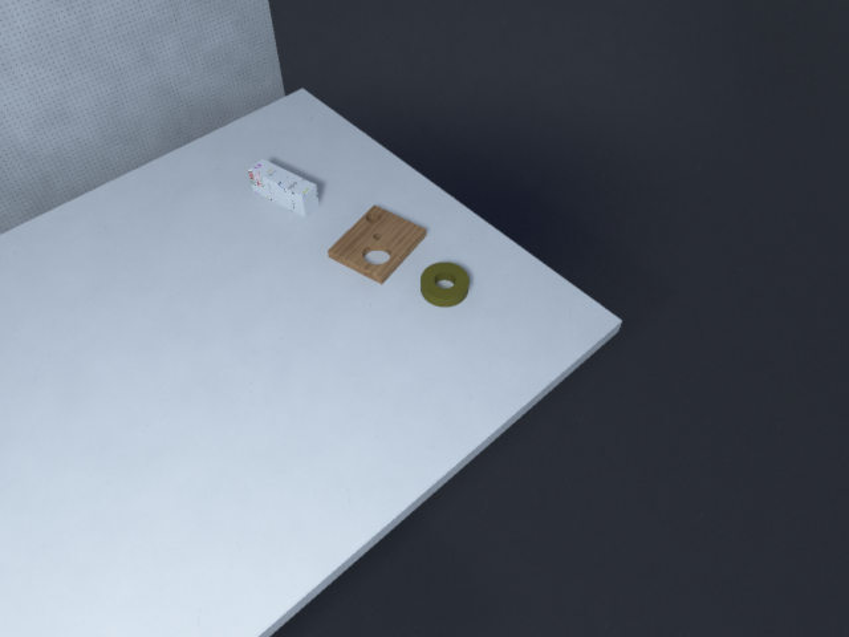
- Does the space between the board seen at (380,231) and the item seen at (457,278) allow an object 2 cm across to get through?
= yep
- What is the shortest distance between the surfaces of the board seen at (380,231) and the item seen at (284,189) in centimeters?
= 8
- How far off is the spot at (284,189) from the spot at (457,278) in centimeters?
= 31
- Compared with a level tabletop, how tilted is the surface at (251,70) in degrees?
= 90
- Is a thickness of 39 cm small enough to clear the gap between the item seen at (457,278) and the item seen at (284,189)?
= nope
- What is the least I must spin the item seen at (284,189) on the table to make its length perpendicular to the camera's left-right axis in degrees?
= 57
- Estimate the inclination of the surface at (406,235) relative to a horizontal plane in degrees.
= 0
